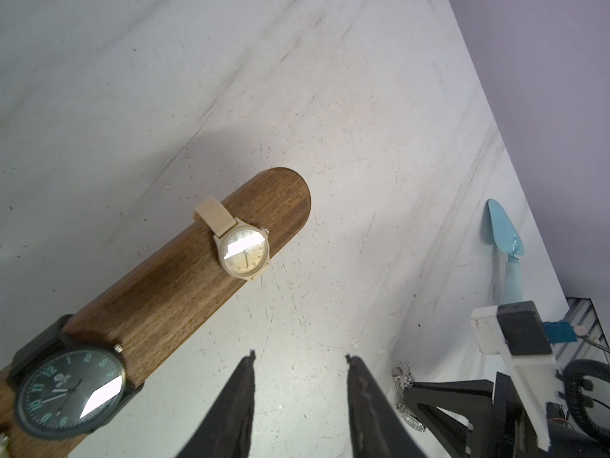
1. How far does the stand at 166,293 lie from the point of view of this shot?
14.8 cm or so.
2. Estimate the true distance between the stand at 166,293 and the black round strap watch at 67,393.
approx 5.6 cm
3. The black round strap watch at 67,393 closer than 27 cm to the lens?
Yes.
4. I want to know how far the beige round strap watch at 244,248 is from the camera.
About 16.3 cm from the camera.
5. between pixel 410,204 and pixel 143,281 which is further from camera
The farther one is pixel 410,204.
